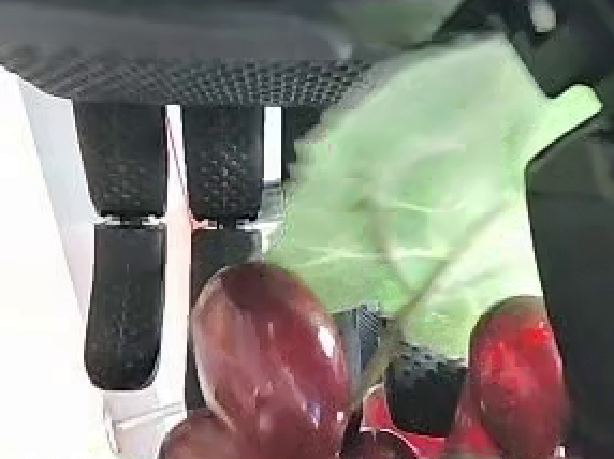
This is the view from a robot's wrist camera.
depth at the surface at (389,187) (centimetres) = 11.9
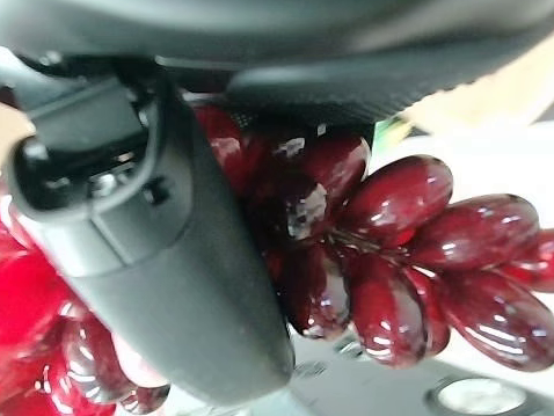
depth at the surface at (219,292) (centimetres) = 6.3
